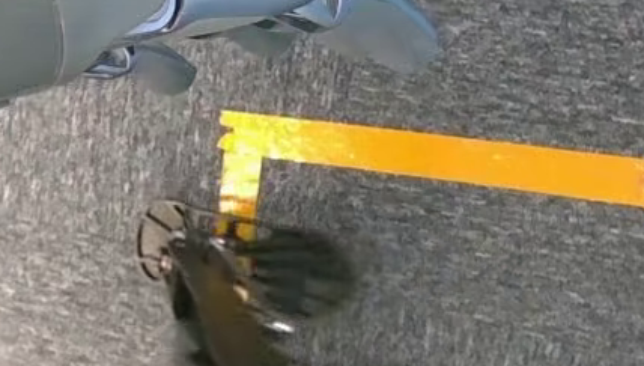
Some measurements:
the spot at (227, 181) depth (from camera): 0.368 meters.
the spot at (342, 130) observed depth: 0.346 meters.
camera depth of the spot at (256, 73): 0.347 meters.
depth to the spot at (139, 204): 0.385 meters.
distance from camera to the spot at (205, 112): 0.360 meters.
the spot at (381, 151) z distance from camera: 0.345 meters.
